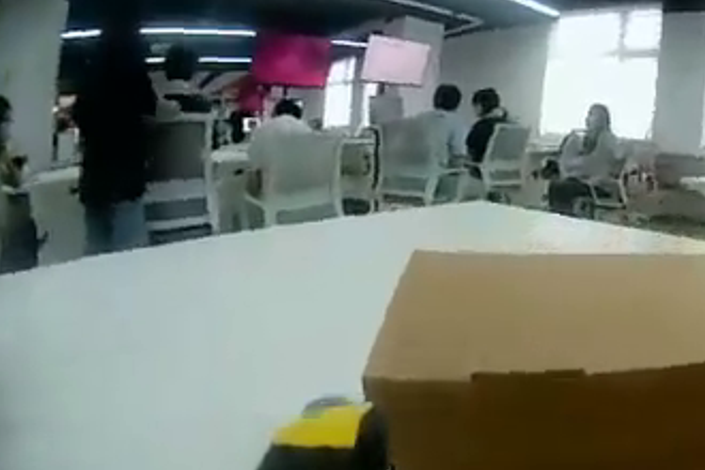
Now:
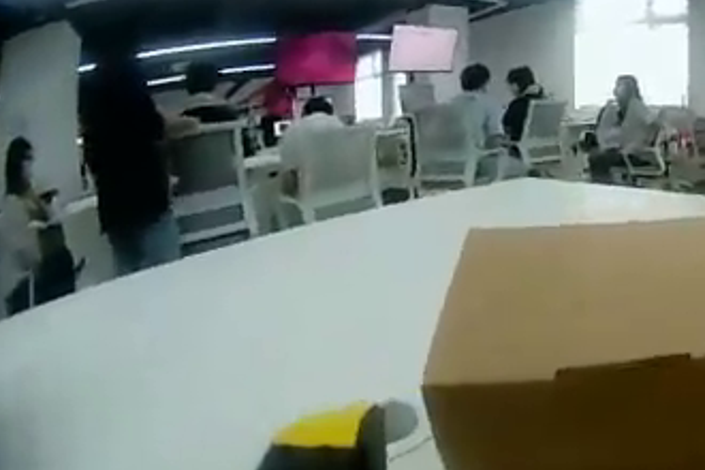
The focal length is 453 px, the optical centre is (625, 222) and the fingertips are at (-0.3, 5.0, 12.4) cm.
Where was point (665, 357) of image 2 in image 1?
[561, 371]
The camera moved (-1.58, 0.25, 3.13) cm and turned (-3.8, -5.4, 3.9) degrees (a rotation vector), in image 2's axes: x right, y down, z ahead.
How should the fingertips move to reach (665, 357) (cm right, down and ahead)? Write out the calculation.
Match in image 1: (561, 371)
Lens distortion: too large to triangulate
Depth by eye ≈ 13.0 cm
Right of the camera = (x - centre x) × depth / focal length = (665 - 625) × 13.0 / 453 = 1.1 cm
Down from the camera = (y - centre y) × depth / focal length = (357 - 222) × 13.0 / 453 = 3.9 cm
Offset = (right, down, depth) - fingertips = (1.1, 3.9, 13.0) - (-0.3, 5.0, 12.4) = (1.4, -1.1, 0.6) cm
Would closing now pinch that exact spot? maybe
